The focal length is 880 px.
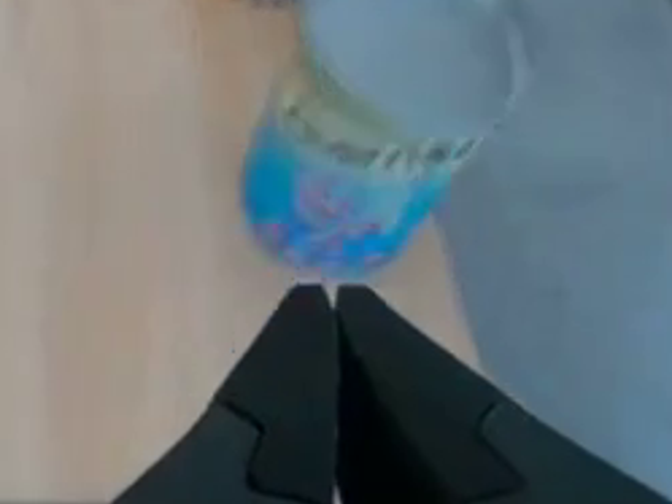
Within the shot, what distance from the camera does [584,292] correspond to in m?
1.57

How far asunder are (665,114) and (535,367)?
0.67 metres

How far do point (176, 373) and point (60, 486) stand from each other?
0.05m

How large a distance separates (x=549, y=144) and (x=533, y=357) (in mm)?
442

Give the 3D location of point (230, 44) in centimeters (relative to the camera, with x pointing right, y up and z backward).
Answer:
(-4.3, 8.3, -34.0)

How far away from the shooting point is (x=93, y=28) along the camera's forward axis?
12.80 inches

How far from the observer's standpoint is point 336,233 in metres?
0.28

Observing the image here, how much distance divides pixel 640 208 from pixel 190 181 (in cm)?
151.3

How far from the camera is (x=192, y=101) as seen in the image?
0.32 m

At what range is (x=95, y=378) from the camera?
27.0 cm

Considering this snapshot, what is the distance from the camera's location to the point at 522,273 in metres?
1.55

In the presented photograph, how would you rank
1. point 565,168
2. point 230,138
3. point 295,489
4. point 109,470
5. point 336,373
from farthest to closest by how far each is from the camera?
point 565,168
point 230,138
point 109,470
point 336,373
point 295,489

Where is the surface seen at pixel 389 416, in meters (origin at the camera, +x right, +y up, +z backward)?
(0.004, -0.014, -0.075)

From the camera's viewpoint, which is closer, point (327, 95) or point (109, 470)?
point (327, 95)

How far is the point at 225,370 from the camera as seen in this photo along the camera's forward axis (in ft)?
0.93

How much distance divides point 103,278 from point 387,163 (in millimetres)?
107

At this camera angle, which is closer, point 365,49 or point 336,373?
point 336,373

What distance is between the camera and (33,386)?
0.864 ft

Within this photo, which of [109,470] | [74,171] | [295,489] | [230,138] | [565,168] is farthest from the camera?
[565,168]

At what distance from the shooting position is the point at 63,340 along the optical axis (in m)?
0.27

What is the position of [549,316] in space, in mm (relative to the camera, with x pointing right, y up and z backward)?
(353, -106, -1530)

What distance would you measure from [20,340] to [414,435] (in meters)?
0.22

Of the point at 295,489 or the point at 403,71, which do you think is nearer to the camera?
the point at 295,489
